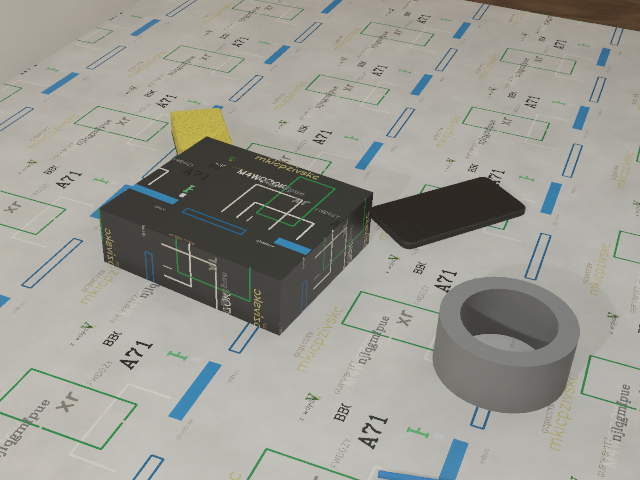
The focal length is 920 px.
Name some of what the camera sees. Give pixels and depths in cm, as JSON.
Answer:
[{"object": "box", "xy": [237, 231], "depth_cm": 77.9}]

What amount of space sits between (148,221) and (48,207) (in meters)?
0.17

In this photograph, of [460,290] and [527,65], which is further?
[527,65]

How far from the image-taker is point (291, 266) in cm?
74.1

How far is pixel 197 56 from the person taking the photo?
1.21 metres

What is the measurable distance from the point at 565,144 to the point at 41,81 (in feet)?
2.07

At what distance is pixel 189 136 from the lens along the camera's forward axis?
972 mm

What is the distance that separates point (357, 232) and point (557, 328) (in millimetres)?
208

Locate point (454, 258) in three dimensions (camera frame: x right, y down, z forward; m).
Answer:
(0.126, 0.017, 0.861)

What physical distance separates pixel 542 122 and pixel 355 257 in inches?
14.52

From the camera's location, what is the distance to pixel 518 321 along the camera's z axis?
2.493ft

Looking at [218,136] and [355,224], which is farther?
[218,136]

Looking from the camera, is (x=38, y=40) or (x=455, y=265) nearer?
(x=455, y=265)

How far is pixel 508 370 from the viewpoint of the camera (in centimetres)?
67.4

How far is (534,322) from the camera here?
0.75m

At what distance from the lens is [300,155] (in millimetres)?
1006

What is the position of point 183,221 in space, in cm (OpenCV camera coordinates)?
(-11.7, -1.6, 78.7)

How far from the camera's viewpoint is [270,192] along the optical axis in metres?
0.83
